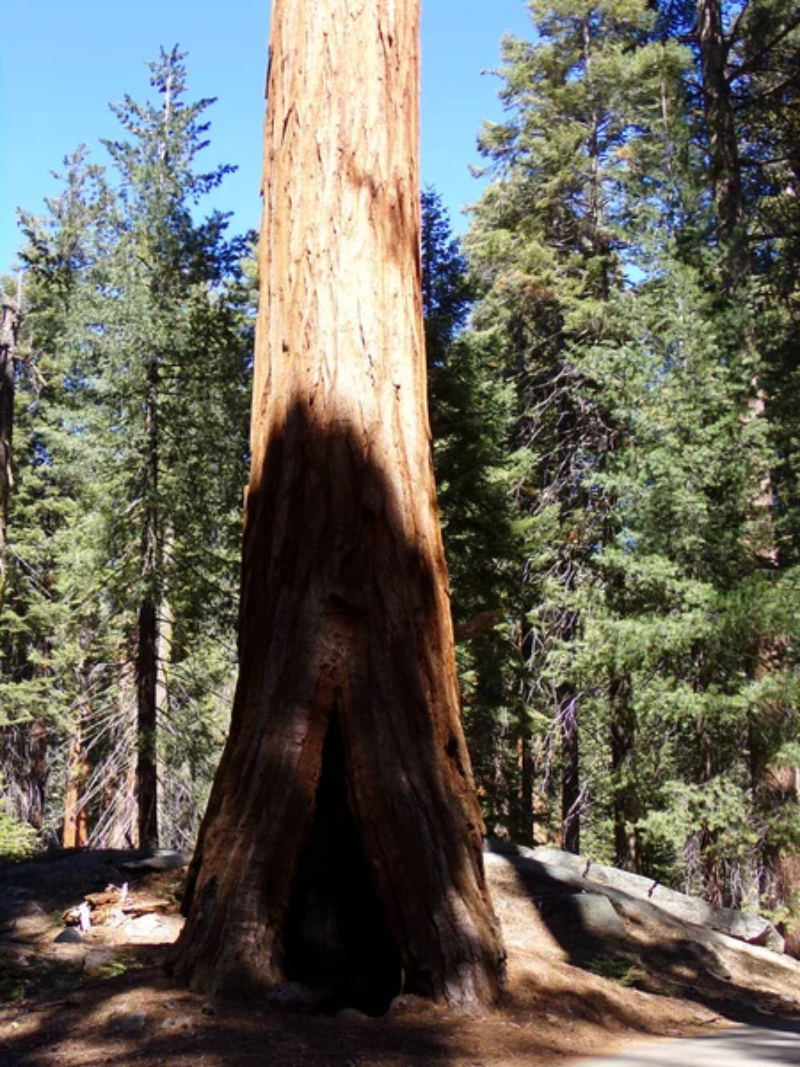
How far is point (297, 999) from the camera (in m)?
3.574
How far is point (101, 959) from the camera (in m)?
4.594
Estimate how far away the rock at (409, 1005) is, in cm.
361.7
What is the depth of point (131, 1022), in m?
3.299
